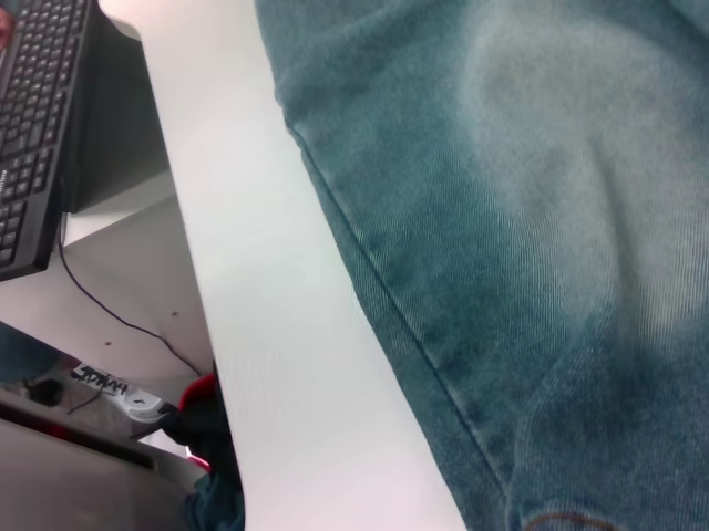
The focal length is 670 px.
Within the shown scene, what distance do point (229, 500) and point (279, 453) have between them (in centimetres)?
47.7

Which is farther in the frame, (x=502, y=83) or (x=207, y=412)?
(x=207, y=412)

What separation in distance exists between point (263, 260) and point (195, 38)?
177 millimetres

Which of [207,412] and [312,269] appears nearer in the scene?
[312,269]

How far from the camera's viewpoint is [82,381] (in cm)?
127.4

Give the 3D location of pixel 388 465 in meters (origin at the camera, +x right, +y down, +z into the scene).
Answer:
(0.010, 0.074, 0.250)

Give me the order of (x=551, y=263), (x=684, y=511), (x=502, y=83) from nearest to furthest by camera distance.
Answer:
(x=684, y=511) < (x=551, y=263) < (x=502, y=83)

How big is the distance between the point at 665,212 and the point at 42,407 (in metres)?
0.568

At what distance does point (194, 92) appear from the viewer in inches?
15.43

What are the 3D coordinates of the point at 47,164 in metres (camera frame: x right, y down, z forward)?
(-0.354, -0.116, 0.763)

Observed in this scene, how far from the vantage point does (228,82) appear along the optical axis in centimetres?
38.3

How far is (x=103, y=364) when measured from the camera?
93.4 centimetres

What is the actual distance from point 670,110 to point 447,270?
0.351ft

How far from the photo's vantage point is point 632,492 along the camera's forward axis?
21.0cm

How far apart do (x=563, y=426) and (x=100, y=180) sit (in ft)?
2.125

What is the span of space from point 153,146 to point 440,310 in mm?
567

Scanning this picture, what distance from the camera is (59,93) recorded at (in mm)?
816

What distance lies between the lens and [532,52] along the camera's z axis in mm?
303

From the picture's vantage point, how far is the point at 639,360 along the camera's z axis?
22.7 cm

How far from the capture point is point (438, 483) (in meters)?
0.240

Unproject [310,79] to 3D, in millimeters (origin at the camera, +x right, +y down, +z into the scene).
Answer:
(-27, -98, 351)

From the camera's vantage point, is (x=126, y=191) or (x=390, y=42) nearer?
(x=390, y=42)

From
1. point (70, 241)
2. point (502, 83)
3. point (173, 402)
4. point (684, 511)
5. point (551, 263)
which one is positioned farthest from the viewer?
point (173, 402)
